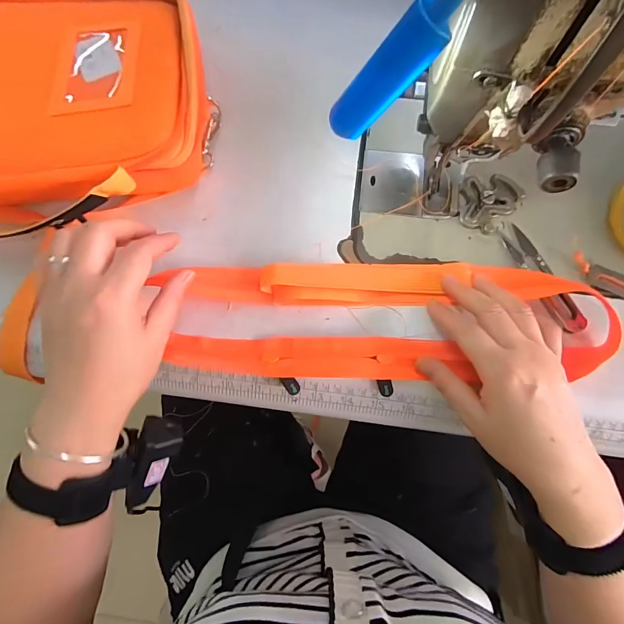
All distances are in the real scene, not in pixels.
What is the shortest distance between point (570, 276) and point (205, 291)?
0.31 m

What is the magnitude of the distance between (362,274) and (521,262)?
135mm

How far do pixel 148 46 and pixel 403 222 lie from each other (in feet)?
0.84

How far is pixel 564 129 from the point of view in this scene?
0.629 ft

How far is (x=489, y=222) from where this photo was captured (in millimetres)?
317

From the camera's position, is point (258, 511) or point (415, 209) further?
point (258, 511)

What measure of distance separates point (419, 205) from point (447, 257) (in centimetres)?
5.4

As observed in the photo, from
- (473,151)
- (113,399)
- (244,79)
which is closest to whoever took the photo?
(113,399)

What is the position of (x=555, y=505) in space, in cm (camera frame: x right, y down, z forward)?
(15.7, 12.5, 23.5)

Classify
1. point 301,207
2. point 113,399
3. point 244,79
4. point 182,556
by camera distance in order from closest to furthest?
point 113,399
point 301,207
point 244,79
point 182,556

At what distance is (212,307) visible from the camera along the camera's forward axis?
1.005 feet

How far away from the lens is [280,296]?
30.2cm

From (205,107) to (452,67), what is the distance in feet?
0.69

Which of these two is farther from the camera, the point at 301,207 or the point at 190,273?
the point at 301,207

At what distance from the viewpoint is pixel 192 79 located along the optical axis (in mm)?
297

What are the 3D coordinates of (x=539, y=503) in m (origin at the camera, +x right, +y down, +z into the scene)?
(0.152, 0.128, 0.243)

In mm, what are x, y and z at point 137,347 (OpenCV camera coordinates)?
(-112, 23, 234)

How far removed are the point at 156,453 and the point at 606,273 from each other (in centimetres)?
39.1

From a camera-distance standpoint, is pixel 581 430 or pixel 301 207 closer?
pixel 581 430

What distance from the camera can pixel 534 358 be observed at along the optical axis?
9.63 inches

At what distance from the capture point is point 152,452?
0.28 meters

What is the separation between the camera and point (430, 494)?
1.394 feet

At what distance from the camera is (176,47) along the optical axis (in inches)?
11.95
